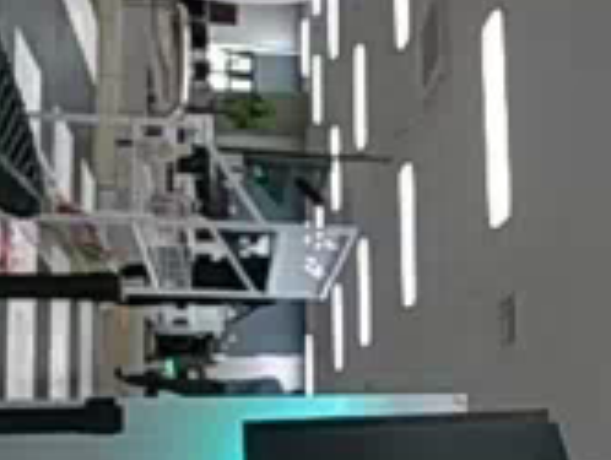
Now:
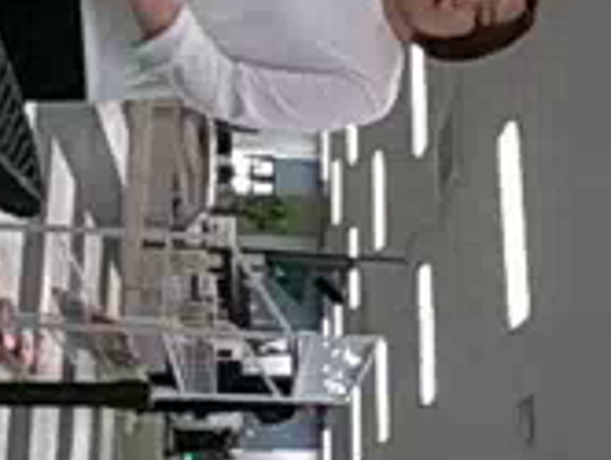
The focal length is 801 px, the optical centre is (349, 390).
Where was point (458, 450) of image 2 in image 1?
[438, 351]
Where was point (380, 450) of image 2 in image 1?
[362, 353]
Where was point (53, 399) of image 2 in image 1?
[25, 292]
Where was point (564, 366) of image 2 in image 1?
[544, 264]
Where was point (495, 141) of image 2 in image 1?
[479, 32]
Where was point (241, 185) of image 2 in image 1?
[218, 82]
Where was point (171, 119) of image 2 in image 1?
[142, 9]
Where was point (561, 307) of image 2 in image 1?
[540, 206]
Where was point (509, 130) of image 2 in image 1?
[494, 19]
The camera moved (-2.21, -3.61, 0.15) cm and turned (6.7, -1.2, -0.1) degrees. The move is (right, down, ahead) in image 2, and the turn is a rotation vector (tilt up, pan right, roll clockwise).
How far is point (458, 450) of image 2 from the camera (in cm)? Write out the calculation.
Match in image 1: (438, 351)
Lens distortion: small
Without the rotation = (438, 351) rotated by (-6.7, 1.2, 0.1) degrees = (455, 445)
Shift in y = 445 − 450 = -5 px, too small to triangulate
Depth ≈ 553.6 cm
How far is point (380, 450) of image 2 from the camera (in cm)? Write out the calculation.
Match in image 1: (362, 353)
Lens distortion: small
Without the rotation = (362, 353) rotated by (-6.7, 1.2, 0.1) degrees = (379, 447)
Shift in y = 447 − 450 = -3 px, too small to triangulate
Depth ≈ 726.9 cm
